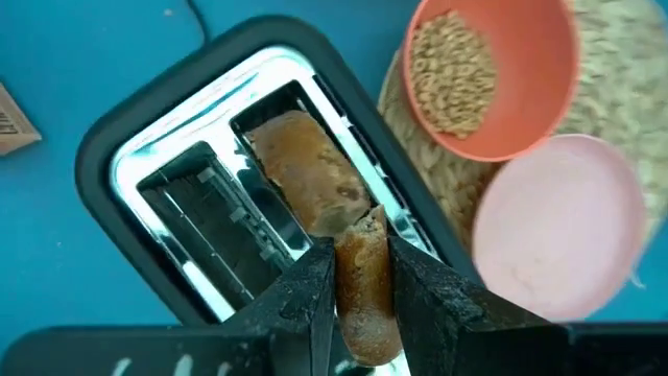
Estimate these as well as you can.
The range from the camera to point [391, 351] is 0.10 m.
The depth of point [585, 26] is 0.34 m.
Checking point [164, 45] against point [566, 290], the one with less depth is point [164, 45].
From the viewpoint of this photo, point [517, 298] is 0.36 m away.
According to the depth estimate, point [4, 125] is 0.24 m from the camera.
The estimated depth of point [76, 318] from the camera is 0.30 m.
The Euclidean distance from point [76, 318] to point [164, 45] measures 0.25 m.
